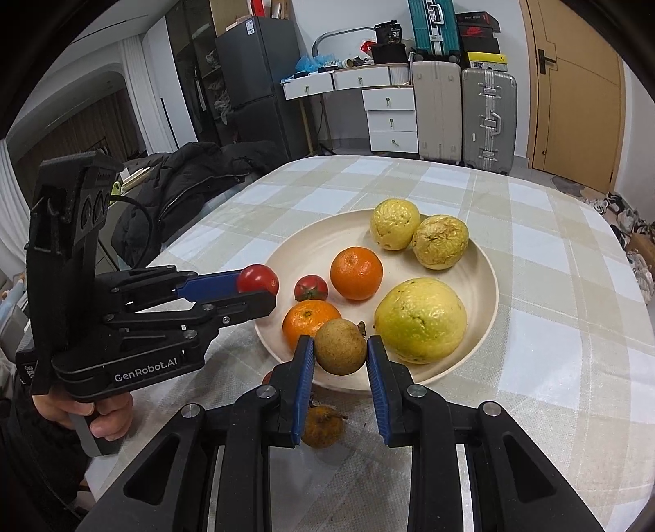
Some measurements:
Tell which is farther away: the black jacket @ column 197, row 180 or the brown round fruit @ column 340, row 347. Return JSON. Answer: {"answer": "black jacket"}
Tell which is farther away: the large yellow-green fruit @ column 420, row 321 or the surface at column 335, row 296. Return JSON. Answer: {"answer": "surface at column 335, row 296"}
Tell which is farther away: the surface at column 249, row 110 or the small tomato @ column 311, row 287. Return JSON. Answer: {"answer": "surface at column 249, row 110"}
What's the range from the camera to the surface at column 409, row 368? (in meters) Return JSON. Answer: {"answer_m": 0.158}
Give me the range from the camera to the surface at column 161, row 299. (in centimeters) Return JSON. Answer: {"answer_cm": 15.4}
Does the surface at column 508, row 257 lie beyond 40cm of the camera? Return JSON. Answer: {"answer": false}
